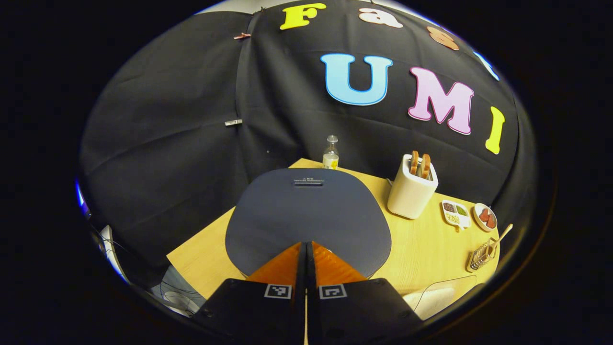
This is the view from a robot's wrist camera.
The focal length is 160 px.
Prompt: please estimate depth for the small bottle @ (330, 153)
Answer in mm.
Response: 645 millimetres from the camera.

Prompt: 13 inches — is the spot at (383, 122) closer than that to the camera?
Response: No.

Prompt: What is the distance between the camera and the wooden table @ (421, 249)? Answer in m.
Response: The camera is 0.306 metres from the wooden table @ (421, 249).

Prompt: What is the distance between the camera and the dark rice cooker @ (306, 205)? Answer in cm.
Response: Its depth is about 20.0 centimetres.

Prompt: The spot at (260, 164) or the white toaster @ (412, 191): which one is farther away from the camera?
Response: The spot at (260, 164) lies farther out.

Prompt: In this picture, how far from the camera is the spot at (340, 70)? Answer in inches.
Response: Maybe 21.8 inches.

